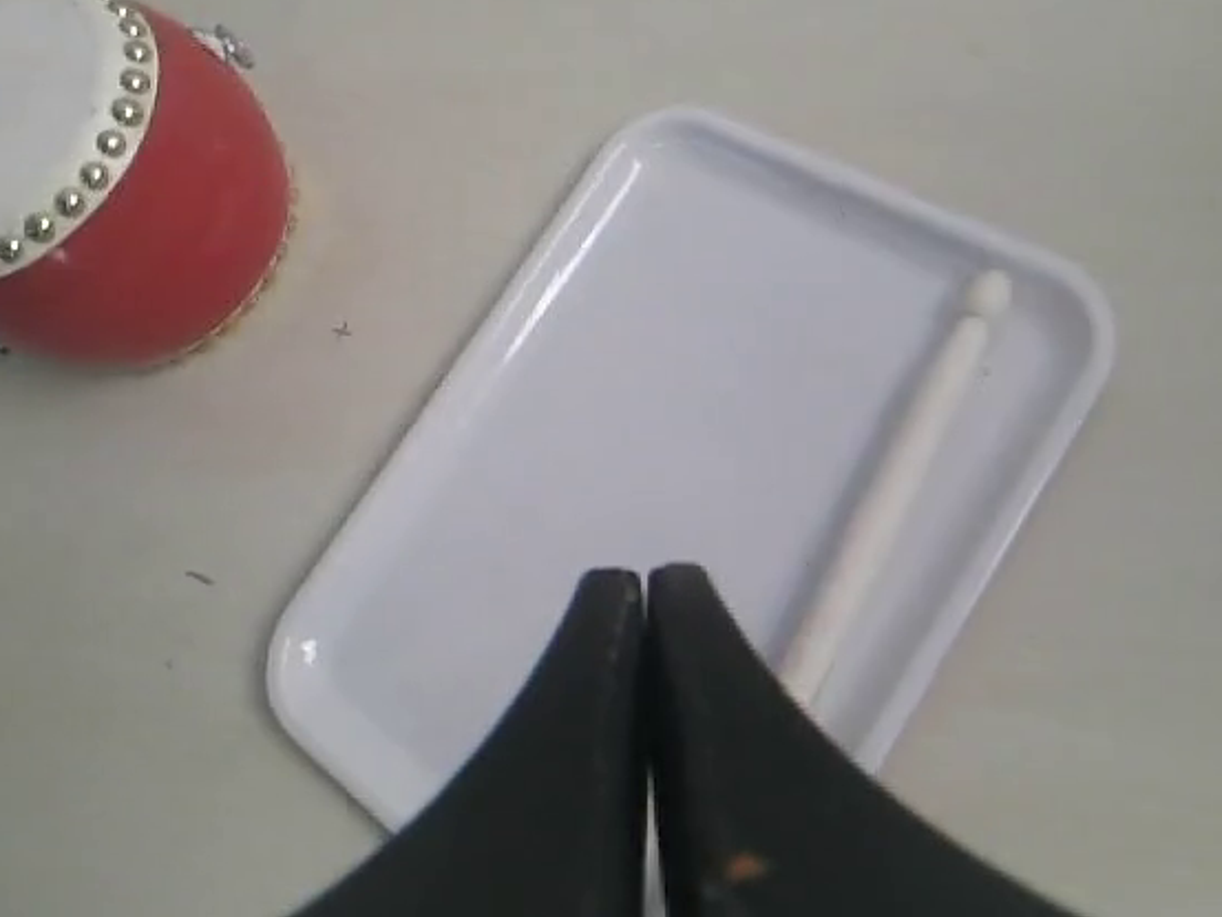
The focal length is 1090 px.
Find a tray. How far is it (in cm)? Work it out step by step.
Location: (652, 367)
Endpoints: (457, 360), (927, 682)
Span in pixels = √((927 − 457)² + (682 − 360)²) = 570 px
Actual span ≈ 19.3 cm
Distance = focal length × actual span / span in pixels = 1090 × 19.3 / 570 = 36.9 cm
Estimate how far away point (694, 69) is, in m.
0.420
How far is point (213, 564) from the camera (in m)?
0.414
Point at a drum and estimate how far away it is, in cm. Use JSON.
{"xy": [111, 191], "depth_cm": 36.6}
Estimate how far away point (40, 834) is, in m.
0.397
